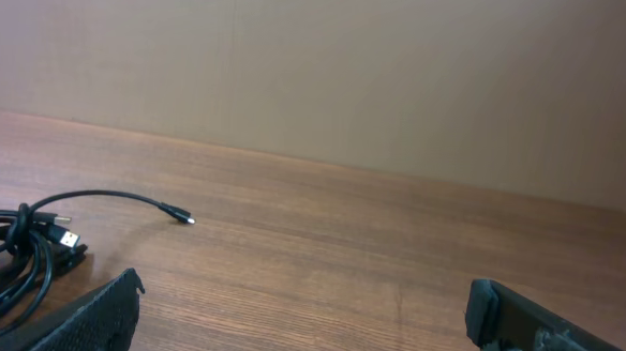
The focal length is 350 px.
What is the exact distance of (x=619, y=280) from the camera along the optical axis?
0.428 m

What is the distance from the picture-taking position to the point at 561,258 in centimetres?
45.5

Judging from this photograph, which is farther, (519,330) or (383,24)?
(383,24)

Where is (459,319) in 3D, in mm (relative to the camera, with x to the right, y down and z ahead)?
(143, 140, 342)

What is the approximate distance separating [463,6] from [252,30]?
1.061ft

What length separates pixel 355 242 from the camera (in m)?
0.433

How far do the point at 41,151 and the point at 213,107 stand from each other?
0.278m

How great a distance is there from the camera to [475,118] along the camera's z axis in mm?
571

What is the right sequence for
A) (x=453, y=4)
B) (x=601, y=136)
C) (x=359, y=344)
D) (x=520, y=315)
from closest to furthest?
(x=520, y=315)
(x=359, y=344)
(x=453, y=4)
(x=601, y=136)

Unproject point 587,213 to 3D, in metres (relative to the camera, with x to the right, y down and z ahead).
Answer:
(0.460, 0.063, 0.583)

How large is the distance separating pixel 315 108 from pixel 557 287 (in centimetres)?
41.8

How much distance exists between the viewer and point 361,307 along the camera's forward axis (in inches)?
13.38

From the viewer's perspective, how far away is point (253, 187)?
1.713 ft

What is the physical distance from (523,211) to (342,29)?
40.9 cm

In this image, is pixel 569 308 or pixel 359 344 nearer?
pixel 359 344

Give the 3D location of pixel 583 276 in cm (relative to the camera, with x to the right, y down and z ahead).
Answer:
(33.0, 12.3, 42.6)

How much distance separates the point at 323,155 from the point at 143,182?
0.301 metres

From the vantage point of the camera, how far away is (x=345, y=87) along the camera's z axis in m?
0.575

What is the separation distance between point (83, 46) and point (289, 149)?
410 millimetres

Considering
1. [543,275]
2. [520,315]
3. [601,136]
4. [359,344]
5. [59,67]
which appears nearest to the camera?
[520,315]

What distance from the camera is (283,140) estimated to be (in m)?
0.631

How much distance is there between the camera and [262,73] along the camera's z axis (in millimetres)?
583

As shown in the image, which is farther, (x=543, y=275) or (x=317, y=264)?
(x=543, y=275)
